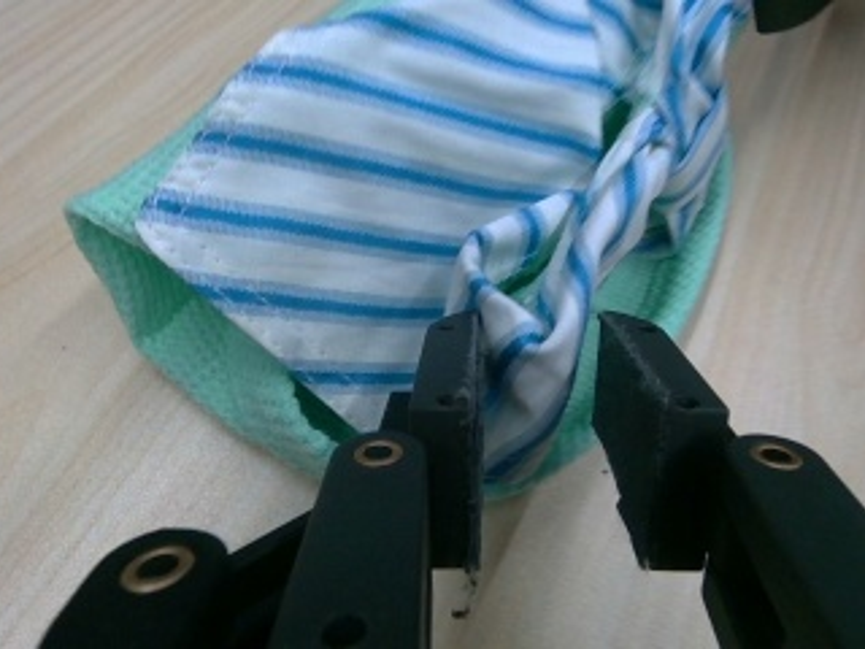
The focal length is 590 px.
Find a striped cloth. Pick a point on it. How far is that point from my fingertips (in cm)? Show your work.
Where the fingertips would meet: pixel (539, 363), depth ≈ 11.4 cm
Striped cloth: pixel (452, 150), depth ≈ 11.5 cm
Forward = object depth − fingertip depth = 11.5 − 11.4 = 0.1 cm
Right of the fingertips ≈ -1.7 cm
Down from the fingertips ≈ -4.2 cm
Total distance = √(forward² + right² + down²) = √(0.1² + (-1.7)² + (-4.2)²) = 4.5 cm
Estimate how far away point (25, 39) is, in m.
0.171
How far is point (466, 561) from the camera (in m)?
0.077
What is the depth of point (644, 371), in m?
0.081
